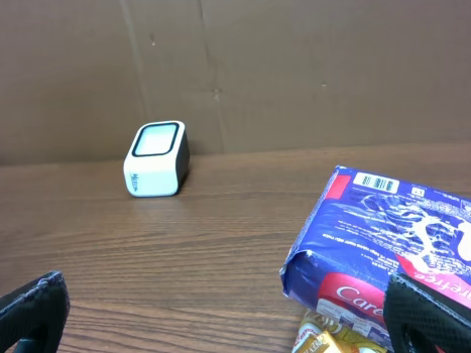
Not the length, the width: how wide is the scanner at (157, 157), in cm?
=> approximately 10.8 cm
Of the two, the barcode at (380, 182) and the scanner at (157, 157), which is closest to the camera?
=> the barcode
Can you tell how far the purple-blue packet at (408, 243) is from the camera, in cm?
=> approximately 21.0 cm
